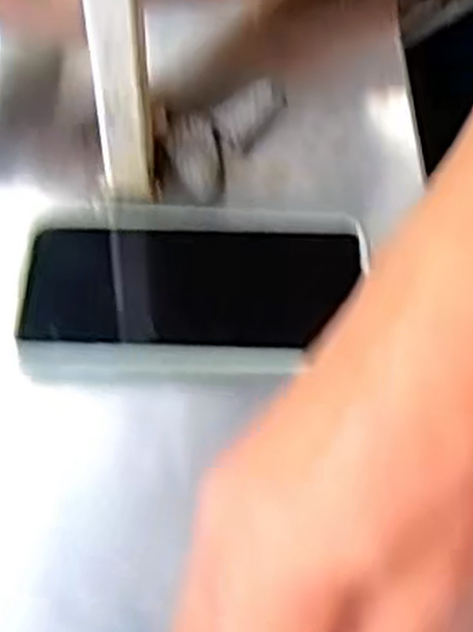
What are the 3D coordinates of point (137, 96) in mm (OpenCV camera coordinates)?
(-44, -98, 406)

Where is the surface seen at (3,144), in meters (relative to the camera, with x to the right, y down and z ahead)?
(-0.131, -0.097, 0.522)

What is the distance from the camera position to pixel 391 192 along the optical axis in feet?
1.520

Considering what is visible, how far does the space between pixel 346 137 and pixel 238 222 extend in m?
0.095

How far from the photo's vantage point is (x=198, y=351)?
41.9cm

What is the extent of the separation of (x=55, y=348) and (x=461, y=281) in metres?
0.229

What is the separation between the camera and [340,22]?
53.4 cm

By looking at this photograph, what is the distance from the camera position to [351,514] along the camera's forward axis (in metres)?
0.224

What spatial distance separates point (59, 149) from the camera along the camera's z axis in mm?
529

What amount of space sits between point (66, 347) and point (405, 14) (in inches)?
21.50

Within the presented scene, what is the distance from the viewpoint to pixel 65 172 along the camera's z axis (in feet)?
1.767

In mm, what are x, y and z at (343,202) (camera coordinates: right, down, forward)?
(54, -57, 463)

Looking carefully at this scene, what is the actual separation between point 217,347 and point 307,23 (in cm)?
22.3

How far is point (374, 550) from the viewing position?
22.6 centimetres

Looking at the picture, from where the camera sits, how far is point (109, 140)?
42.7 centimetres

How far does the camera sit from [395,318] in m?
0.232
